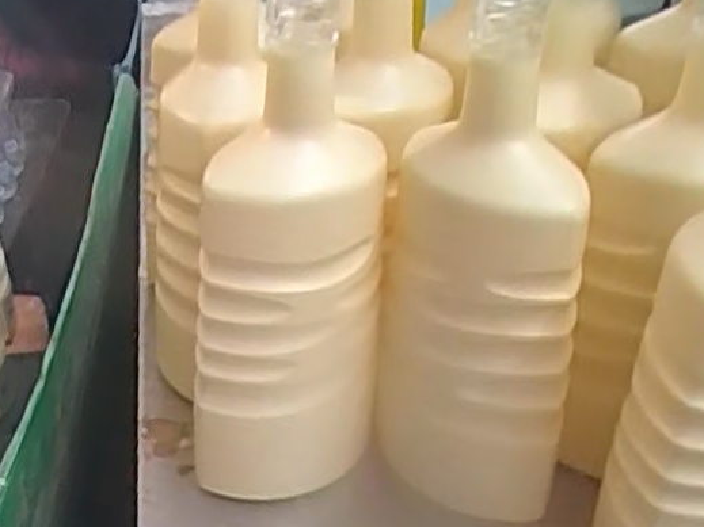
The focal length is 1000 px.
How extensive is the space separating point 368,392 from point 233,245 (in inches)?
4.62

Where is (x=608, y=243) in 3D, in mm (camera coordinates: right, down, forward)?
(112, -9, 465)

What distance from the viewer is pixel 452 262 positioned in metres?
0.445

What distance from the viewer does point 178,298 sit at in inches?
20.92

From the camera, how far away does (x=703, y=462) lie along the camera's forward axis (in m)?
0.400

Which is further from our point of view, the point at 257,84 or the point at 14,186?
the point at 14,186

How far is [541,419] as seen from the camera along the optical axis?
0.471 metres

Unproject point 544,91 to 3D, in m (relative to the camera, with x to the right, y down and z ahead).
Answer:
(0.089, -0.081, 0.486)

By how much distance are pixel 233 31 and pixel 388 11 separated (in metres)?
0.096

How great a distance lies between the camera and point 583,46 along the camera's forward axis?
49.9cm

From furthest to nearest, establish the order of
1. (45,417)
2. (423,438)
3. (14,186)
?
(14,186)
(45,417)
(423,438)

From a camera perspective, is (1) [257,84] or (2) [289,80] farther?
(1) [257,84]

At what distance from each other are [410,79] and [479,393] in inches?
6.18

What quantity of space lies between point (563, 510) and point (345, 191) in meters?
0.212

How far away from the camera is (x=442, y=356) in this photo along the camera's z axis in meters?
0.467

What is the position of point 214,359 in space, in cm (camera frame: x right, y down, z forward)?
(-6.3, 4.5, 45.9)

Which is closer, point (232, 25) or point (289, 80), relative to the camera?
point (289, 80)

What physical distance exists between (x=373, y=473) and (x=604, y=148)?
0.633 feet

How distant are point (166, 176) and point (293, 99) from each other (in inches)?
4.47

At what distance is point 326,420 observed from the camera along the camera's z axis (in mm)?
487

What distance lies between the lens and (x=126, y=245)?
79.2cm

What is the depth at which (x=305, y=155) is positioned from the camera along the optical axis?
41.6 cm

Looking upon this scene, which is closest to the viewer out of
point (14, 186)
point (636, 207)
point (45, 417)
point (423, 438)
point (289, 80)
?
point (289, 80)
